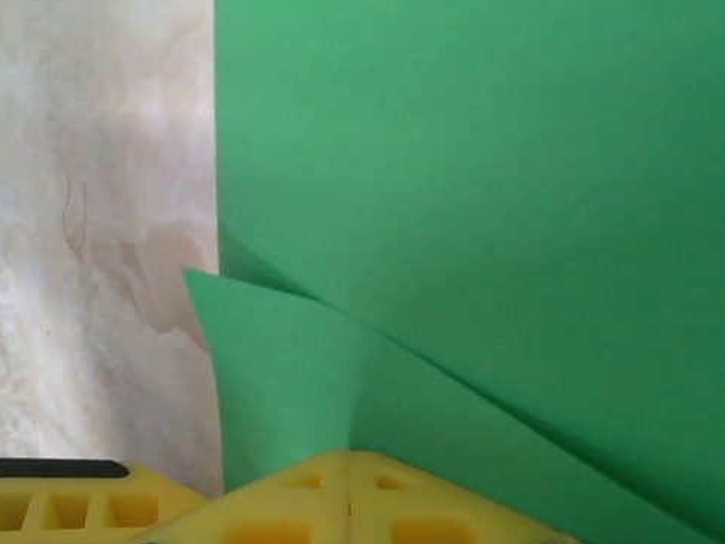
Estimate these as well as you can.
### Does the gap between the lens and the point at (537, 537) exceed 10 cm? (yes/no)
no

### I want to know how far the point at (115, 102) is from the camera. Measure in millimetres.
126 mm

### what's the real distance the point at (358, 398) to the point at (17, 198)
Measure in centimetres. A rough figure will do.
16 cm

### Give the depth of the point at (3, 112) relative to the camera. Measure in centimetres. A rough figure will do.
18 cm

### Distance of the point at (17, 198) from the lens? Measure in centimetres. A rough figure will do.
19 cm

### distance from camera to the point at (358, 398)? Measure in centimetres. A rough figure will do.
9 cm

